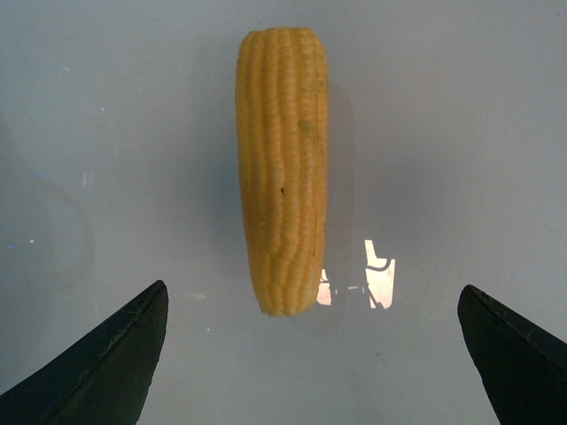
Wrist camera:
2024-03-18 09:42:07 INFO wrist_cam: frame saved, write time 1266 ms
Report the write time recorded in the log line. The write time was 1266 ms.
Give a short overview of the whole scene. A single orange-yellow, ridged item that looks like a piece of corn lies on a smooth grey surface. Bright reflections show beside its lower end, and dark gripper fingers reach in from the two bottom corners.
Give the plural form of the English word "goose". The plural of "goose" is "geese".
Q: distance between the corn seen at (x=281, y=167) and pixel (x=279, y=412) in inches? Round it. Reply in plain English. Around 7 in, point to point.
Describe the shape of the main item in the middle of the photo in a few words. Long, ridged and slightly tapered
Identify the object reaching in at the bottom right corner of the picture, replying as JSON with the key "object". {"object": "black gripper finger"}
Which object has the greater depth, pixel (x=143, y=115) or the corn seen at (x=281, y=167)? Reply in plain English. Pixel (x=143, y=115) is further away.
